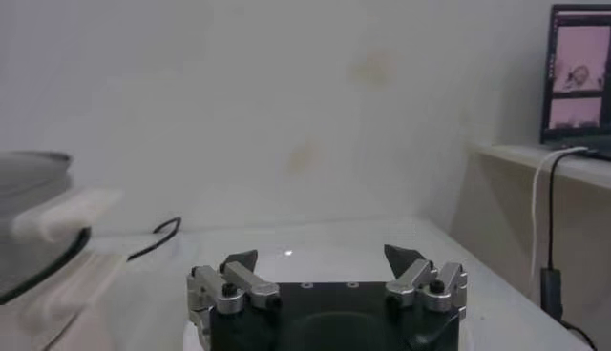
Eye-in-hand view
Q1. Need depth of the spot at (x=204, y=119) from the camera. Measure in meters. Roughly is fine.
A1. 0.62

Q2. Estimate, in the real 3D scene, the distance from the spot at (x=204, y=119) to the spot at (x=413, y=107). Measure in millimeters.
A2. 434

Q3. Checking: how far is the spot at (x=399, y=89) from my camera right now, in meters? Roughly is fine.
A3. 0.66

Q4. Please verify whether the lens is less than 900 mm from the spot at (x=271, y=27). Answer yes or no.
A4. yes

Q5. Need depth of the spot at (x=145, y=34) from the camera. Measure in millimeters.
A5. 566

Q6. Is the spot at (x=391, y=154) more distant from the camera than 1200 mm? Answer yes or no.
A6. no

